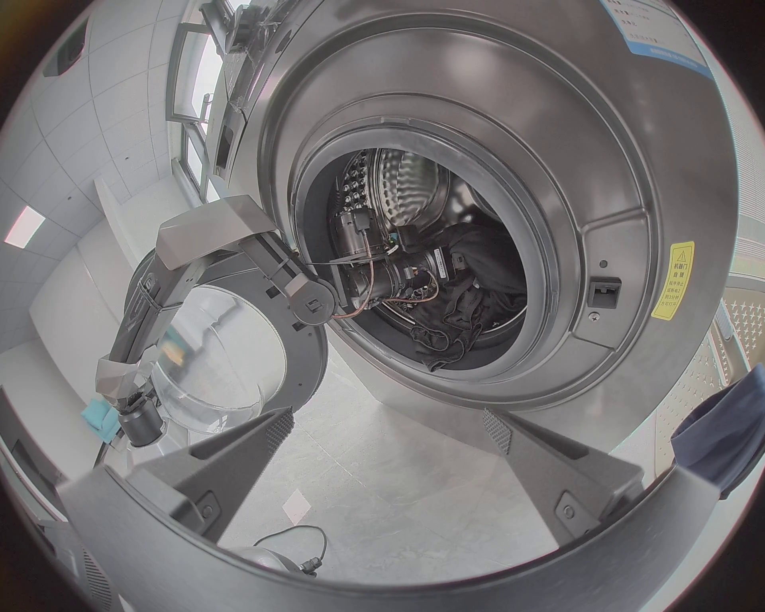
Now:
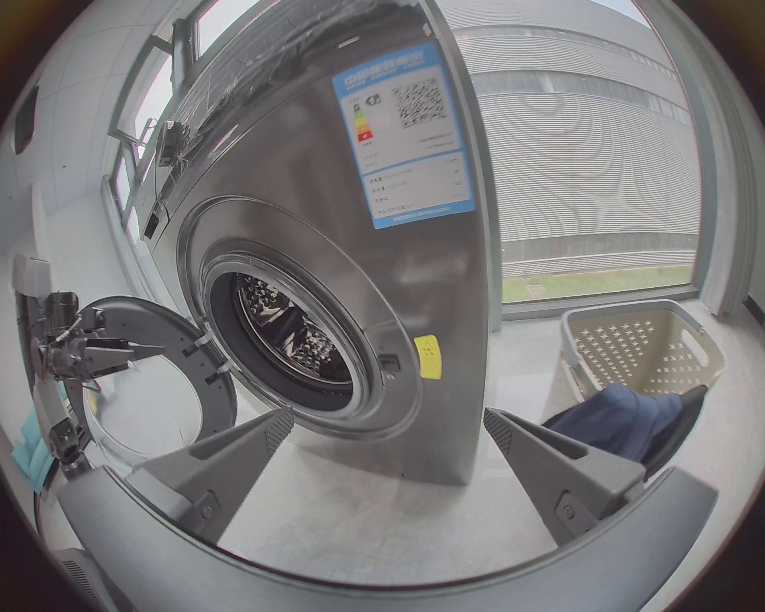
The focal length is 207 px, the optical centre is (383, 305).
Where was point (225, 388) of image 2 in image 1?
[316, 336]
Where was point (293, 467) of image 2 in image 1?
[377, 425]
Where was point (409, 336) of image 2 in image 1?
[663, 240]
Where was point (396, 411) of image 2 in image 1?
[567, 375]
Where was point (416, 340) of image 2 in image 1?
[673, 247]
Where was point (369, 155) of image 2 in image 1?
out of view
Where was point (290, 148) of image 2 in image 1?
out of view
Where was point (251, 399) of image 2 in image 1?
[343, 350]
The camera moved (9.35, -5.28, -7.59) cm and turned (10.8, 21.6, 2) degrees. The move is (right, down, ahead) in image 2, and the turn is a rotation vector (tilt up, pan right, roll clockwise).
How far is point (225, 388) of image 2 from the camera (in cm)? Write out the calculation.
Same point in image 1: (316, 336)
Lens distortion: too large to triangulate
Depth by eye ≈ 36.4 cm
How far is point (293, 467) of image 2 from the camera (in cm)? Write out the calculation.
Same point in image 1: (377, 425)
Lens distortion: too large to triangulate
Depth by eye ≈ 53.7 cm
